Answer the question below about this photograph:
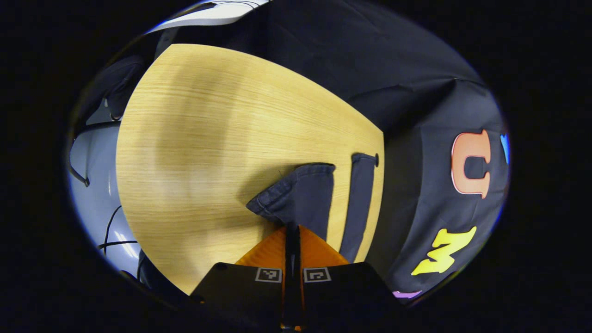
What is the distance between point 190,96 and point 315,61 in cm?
64.7

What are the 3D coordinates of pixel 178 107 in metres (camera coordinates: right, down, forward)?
(-0.110, -0.065, 0.094)

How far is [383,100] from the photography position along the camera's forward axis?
0.54m

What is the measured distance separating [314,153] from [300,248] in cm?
16.7

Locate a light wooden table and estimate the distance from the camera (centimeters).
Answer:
(194, 138), 11.2 centimeters

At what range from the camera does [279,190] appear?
0.17 metres

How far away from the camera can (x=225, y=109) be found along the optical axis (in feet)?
0.43

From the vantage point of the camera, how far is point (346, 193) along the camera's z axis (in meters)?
0.32

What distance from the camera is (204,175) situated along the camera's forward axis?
121 mm

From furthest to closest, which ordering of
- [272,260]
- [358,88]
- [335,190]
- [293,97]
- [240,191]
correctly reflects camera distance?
[358,88] > [335,190] > [293,97] > [240,191] > [272,260]

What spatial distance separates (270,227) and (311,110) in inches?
8.20

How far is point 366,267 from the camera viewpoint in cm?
6.0

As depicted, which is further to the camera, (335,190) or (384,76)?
(384,76)

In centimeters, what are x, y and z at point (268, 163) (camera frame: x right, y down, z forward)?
(-3.2, -0.7, 17.4)

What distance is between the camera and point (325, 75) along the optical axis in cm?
55.2

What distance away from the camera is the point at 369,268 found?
0.06m

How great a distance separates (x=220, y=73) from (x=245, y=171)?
0.13 metres

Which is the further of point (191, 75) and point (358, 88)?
point (358, 88)
